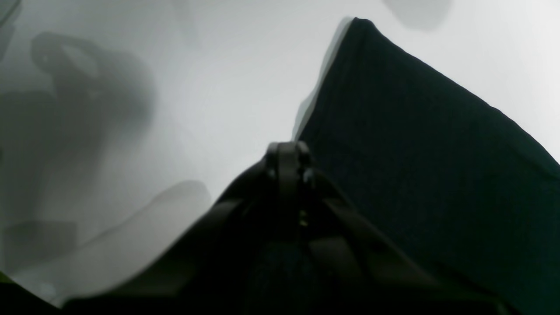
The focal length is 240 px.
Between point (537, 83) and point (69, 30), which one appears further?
point (537, 83)

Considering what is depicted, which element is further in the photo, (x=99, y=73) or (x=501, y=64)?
(x=501, y=64)

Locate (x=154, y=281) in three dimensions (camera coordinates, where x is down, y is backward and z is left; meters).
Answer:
(0.028, -0.053, 0.029)

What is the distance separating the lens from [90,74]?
0.665ft

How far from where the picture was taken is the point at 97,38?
0.684 ft

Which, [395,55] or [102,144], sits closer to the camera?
[102,144]

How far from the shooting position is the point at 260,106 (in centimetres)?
22.8

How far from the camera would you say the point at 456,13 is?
0.31 metres

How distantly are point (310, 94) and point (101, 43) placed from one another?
19.6cm

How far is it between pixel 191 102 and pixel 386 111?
0.634 feet

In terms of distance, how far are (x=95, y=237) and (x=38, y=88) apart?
13.3 centimetres

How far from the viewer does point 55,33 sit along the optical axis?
202 mm

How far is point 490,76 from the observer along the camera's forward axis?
29.5 centimetres

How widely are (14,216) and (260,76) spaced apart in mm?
227

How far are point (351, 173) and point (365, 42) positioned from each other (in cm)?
15.5

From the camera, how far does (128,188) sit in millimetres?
194

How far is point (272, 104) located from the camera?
23.1 centimetres

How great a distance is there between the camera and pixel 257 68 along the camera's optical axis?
23.5cm

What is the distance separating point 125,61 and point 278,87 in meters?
0.14

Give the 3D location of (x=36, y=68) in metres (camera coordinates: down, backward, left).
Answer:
(-0.077, -0.196, 0.209)

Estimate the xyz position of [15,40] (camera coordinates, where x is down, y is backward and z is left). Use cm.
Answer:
(-10.2, -19.6, 23.0)
